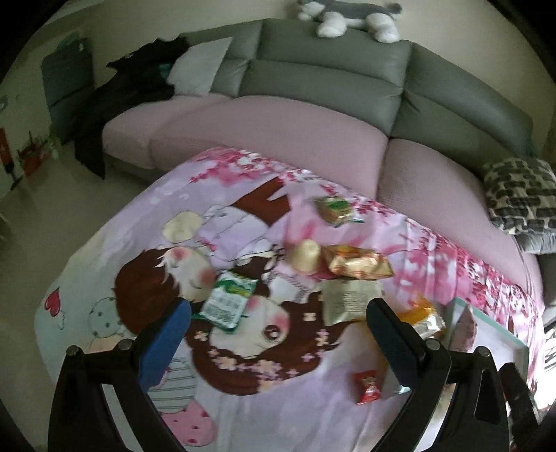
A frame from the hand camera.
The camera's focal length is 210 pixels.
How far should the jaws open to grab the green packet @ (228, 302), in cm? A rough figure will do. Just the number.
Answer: 4
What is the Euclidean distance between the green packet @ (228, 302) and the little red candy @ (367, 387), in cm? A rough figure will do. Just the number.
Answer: 18
